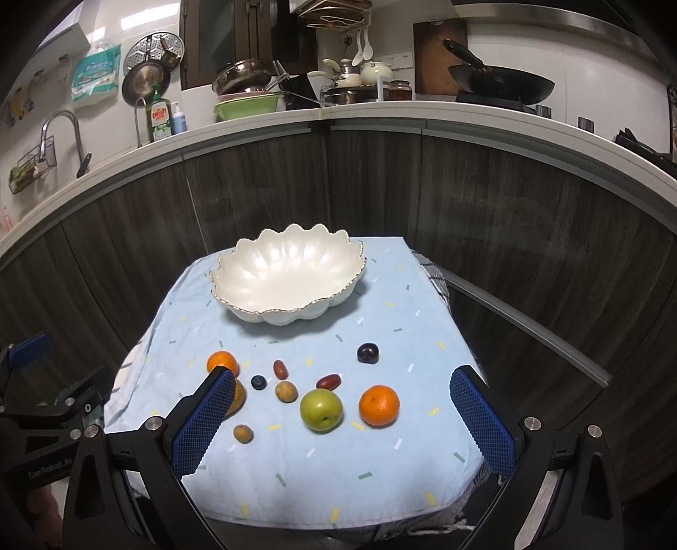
Q1. How far from the camera would you say the surface at (449, 467) is (centimetres)? Format: JSON
A1. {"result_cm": 20.8}

Q2. What depth would a depth sensor at the camera report for the surface at (215, 96) (centimetres)? Format: JSON
A2. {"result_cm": 80.2}

Q3. Can you tell if the surface at (270, 268) is closer to the camera than the surface at (279, 84)? Format: JSON
A3. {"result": true}

Q4. Looking at this photo, what's the depth of the surface at (262, 129) (centimetres)? Format: JSON
A4. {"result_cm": 60.4}

Q5. Seen from the camera, which is farther off, the surface at (468, 481) or the surface at (295, 179)? Format: JSON
A5. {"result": "surface at (295, 179)"}

